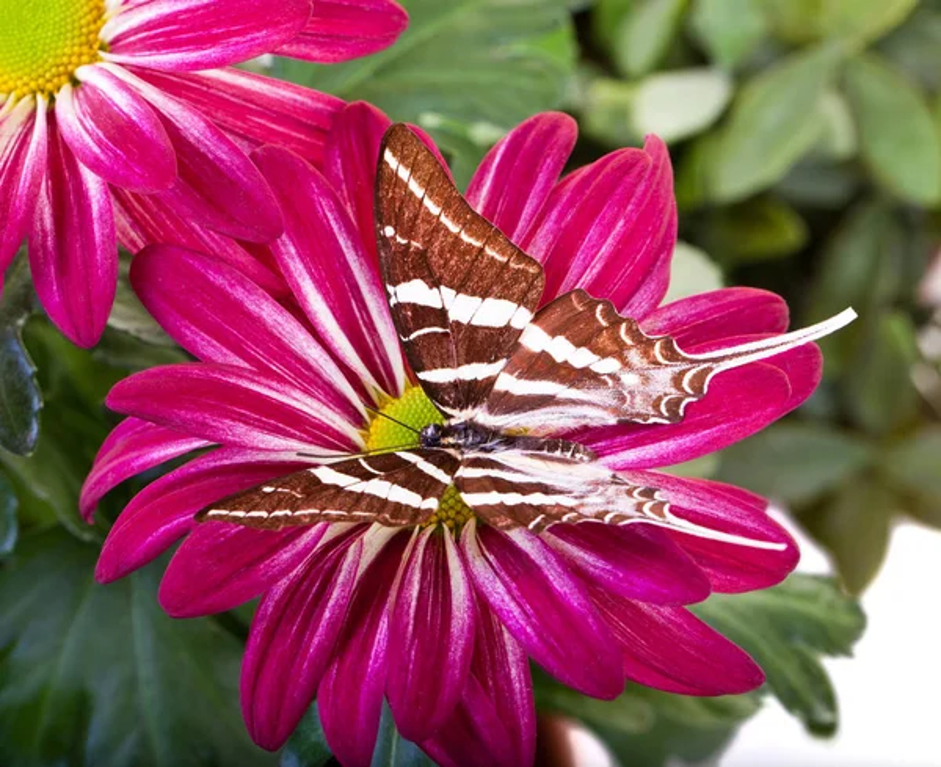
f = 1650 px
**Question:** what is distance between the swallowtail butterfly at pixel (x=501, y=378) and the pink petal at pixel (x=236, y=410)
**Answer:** 3.5 centimeters

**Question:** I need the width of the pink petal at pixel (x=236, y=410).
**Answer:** 1.0 centimeters

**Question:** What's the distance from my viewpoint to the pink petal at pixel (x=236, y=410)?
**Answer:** 21.5 centimeters

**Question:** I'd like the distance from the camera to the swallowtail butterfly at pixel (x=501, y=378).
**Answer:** 21.5 centimeters

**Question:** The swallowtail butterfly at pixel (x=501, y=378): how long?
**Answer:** 8.5 centimeters

